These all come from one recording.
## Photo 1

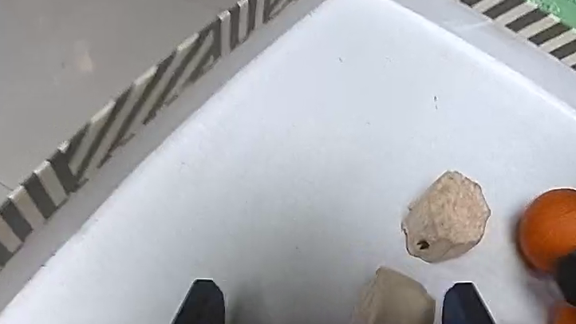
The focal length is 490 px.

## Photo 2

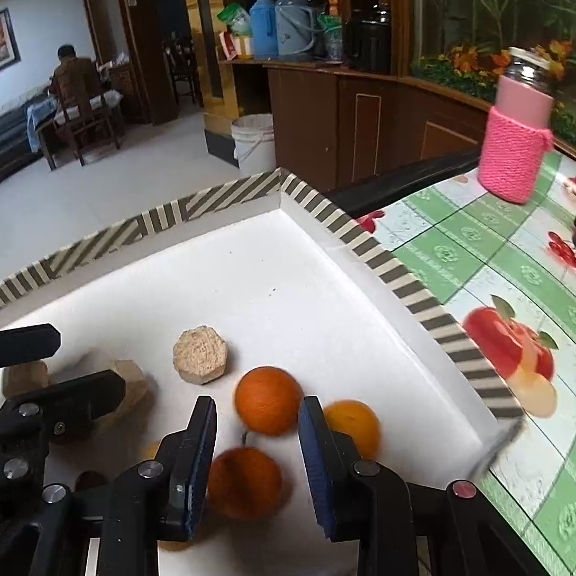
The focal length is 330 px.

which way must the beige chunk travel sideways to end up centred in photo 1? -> left
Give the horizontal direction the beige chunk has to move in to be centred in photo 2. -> right
